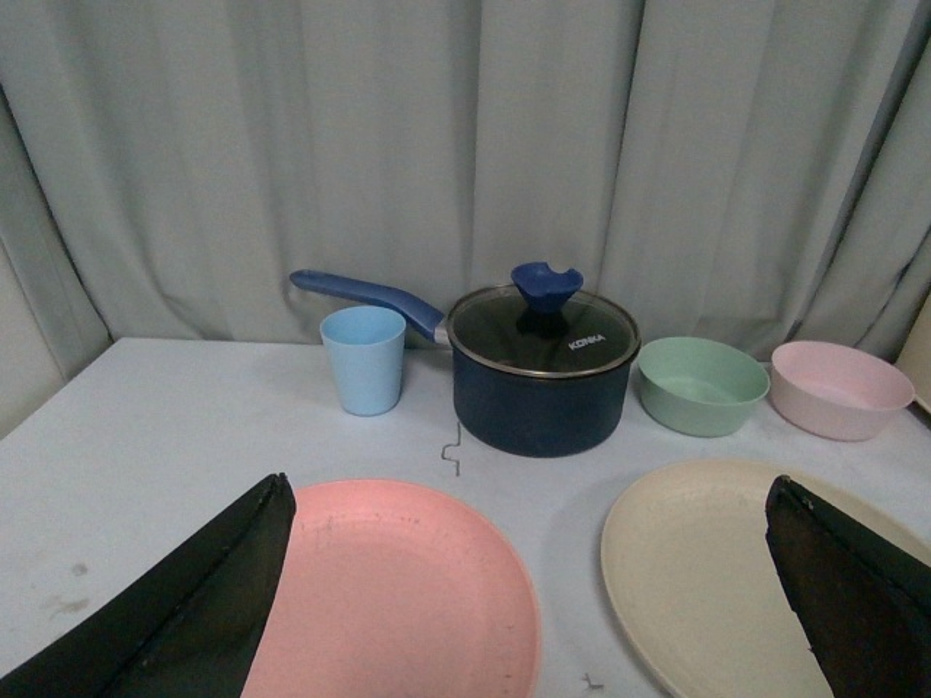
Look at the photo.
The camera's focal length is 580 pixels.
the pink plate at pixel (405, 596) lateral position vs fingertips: left 47 mm
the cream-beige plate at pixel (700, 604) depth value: 371 mm
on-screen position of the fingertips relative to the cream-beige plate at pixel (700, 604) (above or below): above
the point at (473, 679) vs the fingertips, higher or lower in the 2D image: lower
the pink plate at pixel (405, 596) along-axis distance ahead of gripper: 170 mm
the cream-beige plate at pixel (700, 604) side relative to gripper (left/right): right
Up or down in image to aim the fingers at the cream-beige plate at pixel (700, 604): down
